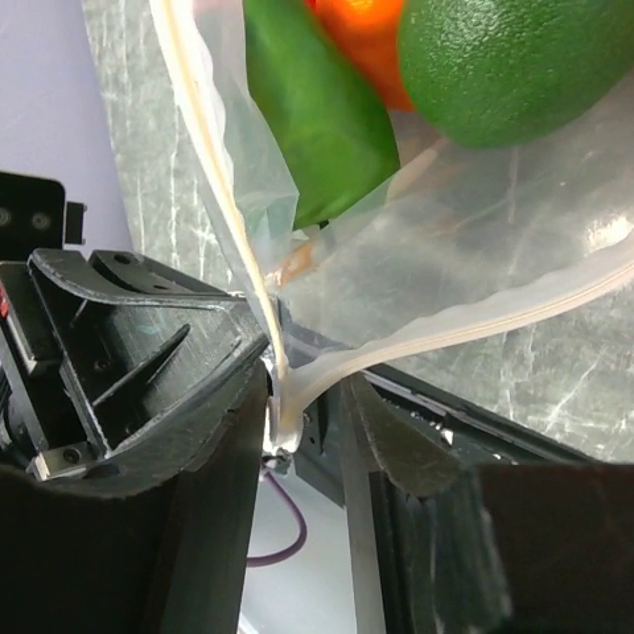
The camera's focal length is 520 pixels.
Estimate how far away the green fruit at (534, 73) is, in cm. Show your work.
Physical size: about 5.7 cm
Opposite edges: (402, 73), (624, 73)
Size in pixels = 624 - 402 = 222 px
Depth = focal length * physical size / size in pixels = 520 * 5.7 / 222 = 13.4 cm
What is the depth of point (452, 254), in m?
0.271
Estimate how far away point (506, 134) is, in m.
0.142
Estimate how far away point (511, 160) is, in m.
0.230
